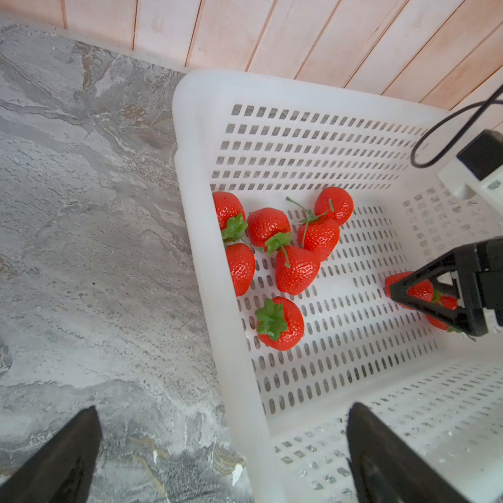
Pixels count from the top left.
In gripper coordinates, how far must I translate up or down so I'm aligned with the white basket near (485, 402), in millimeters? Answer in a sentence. For the arm to point straight at the white basket near (485, 402), its up/down shift in the gripper's own frame is 103 mm down.
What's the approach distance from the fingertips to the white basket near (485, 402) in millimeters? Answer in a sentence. The remaining forward travel before the fingers are even with the white basket is 83 mm.
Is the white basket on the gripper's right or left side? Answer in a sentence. In this image, the white basket sits on the gripper's right.
